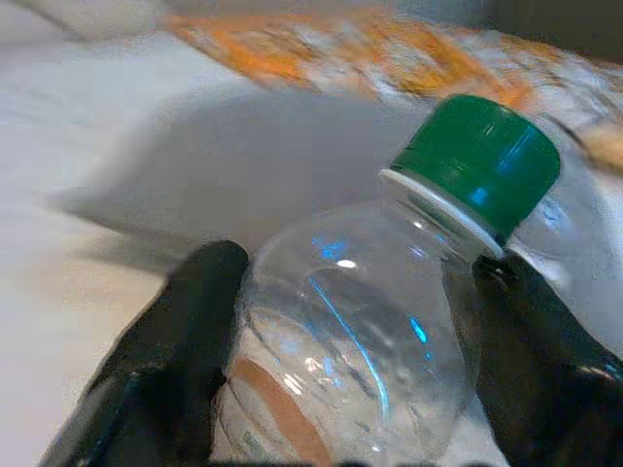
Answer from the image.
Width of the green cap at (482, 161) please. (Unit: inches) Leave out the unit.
1.1

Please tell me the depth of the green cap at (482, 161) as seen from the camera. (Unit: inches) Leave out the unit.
2.9

